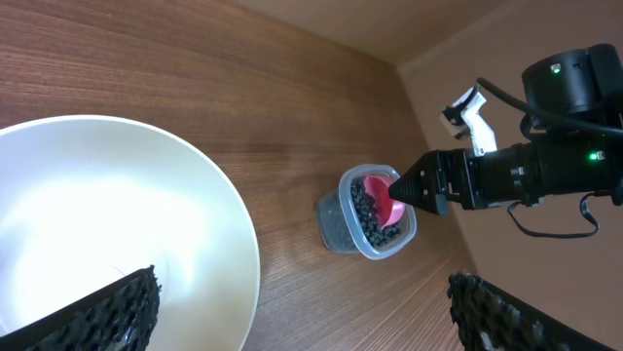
Prompt: If this photo were printed across a two-page spread, which page would the white bowl at (x=120, y=203) be on, right or left?
Response: Left

Prompt: The white bowl at (x=120, y=203) never gets reached by a sideways scan starting at the image centre if the scan goes which way, right or left?
Response: Right

